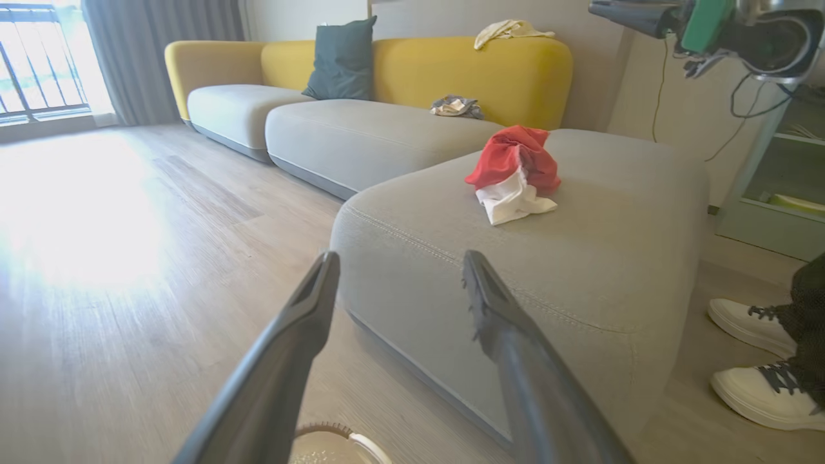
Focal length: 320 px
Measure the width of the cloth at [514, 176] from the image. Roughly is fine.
About 140 mm, judging by the image.
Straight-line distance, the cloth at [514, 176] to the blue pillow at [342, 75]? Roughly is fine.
Estimated: 1428 mm.
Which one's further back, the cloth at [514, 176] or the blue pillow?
I'd go with the blue pillow.
